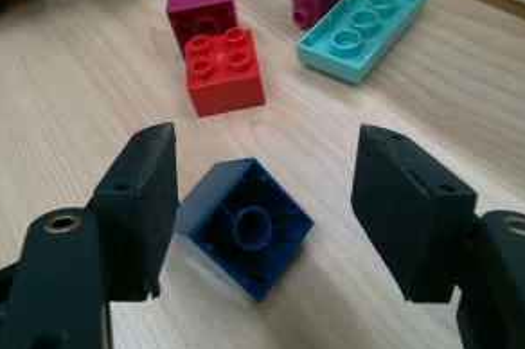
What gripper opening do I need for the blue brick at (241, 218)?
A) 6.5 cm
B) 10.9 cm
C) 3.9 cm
C
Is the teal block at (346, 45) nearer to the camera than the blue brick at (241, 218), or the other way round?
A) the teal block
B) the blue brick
B
